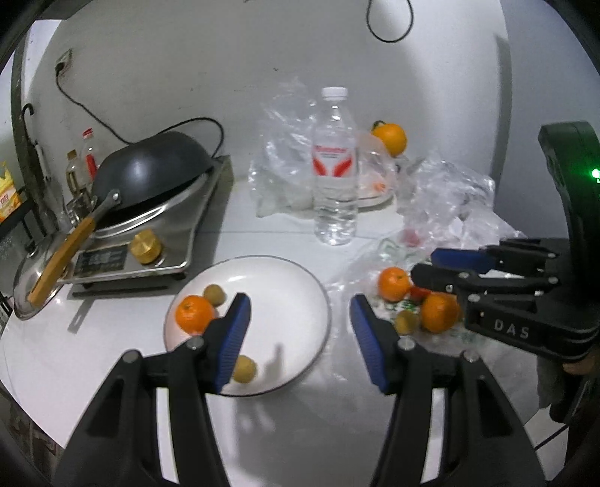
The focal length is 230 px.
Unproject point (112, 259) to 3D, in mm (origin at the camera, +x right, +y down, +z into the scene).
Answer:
(-256, 24, 240)

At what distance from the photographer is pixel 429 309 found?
19.7cm

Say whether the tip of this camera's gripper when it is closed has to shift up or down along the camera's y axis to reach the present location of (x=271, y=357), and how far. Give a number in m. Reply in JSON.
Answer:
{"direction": "down", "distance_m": 0.077}

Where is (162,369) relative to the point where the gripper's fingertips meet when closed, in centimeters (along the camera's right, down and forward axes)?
(-5.1, 1.3, -6.5)

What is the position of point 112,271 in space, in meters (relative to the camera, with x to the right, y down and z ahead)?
(-0.247, 0.039, 0.230)

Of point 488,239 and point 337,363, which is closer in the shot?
point 337,363

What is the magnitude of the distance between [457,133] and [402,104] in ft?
0.815

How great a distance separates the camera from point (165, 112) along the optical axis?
0.481 meters

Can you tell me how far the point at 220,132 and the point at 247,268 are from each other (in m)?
0.444

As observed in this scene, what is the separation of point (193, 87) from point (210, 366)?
645 mm

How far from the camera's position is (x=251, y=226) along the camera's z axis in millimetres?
410

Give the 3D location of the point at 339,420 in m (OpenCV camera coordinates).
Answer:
(0.035, 0.150, 0.149)

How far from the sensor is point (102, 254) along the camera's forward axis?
246 millimetres

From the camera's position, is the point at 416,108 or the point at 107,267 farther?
the point at 416,108

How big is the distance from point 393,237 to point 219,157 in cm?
50.3

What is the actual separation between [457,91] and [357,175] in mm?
630

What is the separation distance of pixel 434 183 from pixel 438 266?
0.197m

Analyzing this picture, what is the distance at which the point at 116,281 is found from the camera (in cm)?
27.3

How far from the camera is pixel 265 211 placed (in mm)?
436

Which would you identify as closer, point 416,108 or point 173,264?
point 173,264

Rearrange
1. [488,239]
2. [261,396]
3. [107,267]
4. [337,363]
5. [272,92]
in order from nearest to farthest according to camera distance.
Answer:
[261,396], [337,363], [107,267], [488,239], [272,92]

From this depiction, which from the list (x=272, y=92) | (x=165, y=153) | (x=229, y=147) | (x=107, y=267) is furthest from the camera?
(x=229, y=147)

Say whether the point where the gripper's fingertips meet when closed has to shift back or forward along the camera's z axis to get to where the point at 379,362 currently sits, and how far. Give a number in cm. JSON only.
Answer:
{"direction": "back", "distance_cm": 6.0}

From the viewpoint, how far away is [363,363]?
0.191 meters

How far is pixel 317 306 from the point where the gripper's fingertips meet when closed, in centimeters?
10.5

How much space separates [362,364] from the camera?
0.191m

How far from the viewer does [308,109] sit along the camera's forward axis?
0.405 metres
